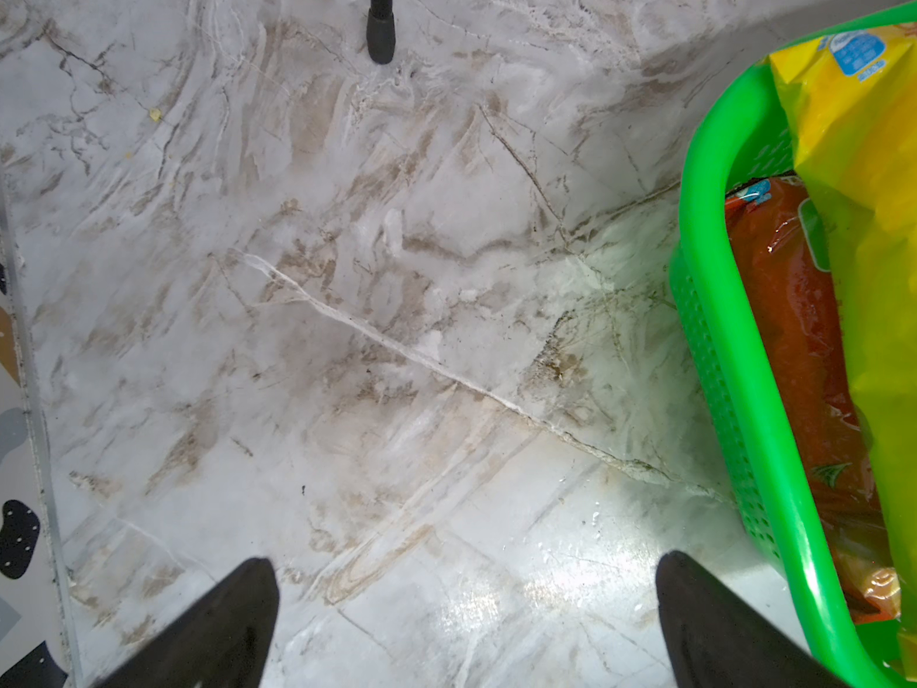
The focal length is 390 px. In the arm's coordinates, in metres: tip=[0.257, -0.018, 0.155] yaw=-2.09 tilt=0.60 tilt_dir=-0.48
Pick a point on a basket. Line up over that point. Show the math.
Basket: pixel (742, 143)
Spot straight below the gripper: (470, 473)
Error right in the image ~ 0.110 m
Error up in the image ~ 0.136 m
Image right, in the arm's axes = (cos(yaw), sin(yaw)) = (cos(-2.09), sin(-2.09)) = (-0.496, -0.868)
Image up, in the arm's axes = (-sin(yaw), cos(yaw)) = (0.868, -0.496)
Move = error right * image right + error up * image up = 0.110 * (-0.496, -0.868) + 0.136 * (0.868, -0.496) = (0.063, -0.163) m
Goal = tip + move = (0.257, -0.018) + (0.063, -0.163) = (0.320, -0.181) m
Distance to move = sqrt(0.063**2 + (-0.163)**2) = 0.175 m
Lined up before moving (within 0.02 m)? 0.175 >= 0.02, so no
